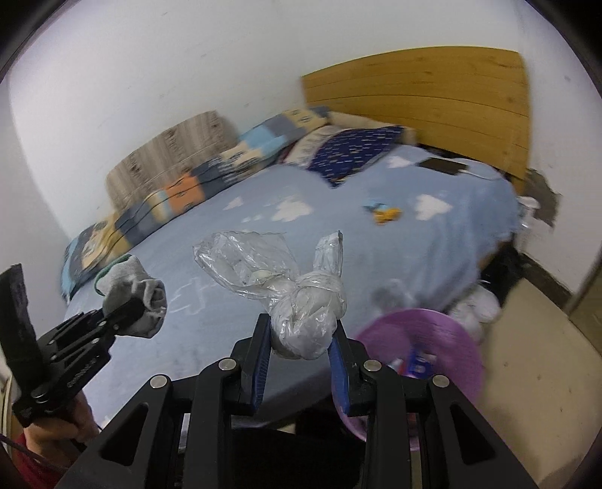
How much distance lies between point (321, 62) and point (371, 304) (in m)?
1.390

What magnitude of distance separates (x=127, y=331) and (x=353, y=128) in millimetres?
1055

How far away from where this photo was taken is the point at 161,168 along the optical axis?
105.5cm

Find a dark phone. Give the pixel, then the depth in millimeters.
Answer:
[440, 163], 547 millimeters

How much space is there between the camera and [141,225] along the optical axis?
3.102 feet

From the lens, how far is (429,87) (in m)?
0.530

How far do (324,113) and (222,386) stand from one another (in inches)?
46.60

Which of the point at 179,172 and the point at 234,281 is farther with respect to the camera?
the point at 179,172

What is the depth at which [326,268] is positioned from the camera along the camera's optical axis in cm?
14.1

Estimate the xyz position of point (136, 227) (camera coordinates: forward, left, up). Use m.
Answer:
(0.942, 0.797, 0.157)

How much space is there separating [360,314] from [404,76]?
0.854 metres

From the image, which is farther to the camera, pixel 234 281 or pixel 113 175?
pixel 113 175

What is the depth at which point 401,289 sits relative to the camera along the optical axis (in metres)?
0.382

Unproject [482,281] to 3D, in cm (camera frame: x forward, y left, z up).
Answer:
(55.5, -59.1, -7.3)

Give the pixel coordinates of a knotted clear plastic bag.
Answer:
[297, 301]

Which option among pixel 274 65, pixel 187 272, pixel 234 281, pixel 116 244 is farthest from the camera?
pixel 274 65

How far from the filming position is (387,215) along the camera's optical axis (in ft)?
1.578

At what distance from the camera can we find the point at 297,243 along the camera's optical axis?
0.539 m

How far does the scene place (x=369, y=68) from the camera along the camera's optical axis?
2.307 ft
